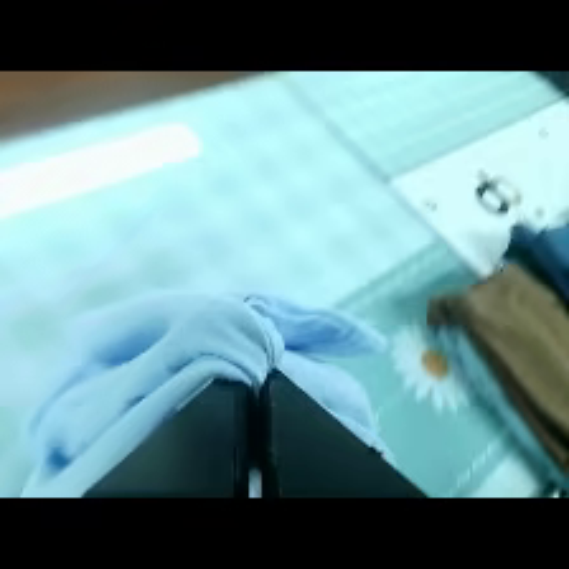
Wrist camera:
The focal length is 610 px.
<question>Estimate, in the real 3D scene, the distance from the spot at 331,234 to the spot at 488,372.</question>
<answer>25.0 cm</answer>
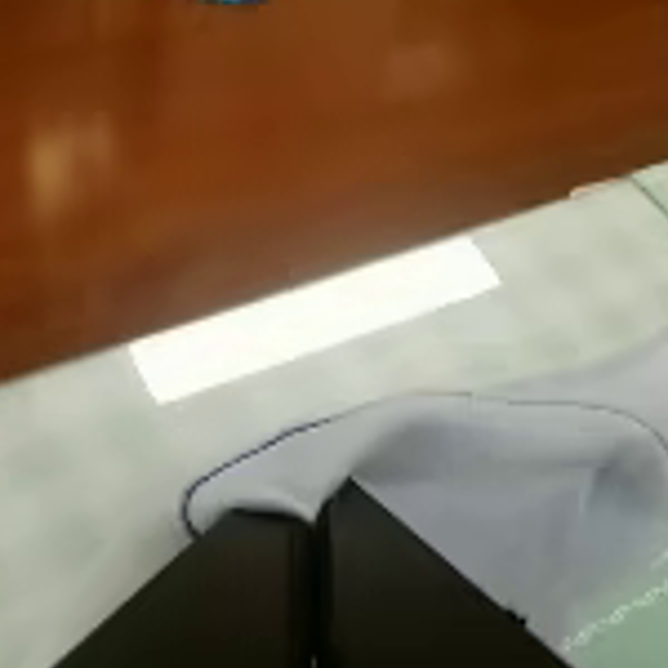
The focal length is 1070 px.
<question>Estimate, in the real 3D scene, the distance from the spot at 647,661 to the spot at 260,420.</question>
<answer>35.0 cm</answer>
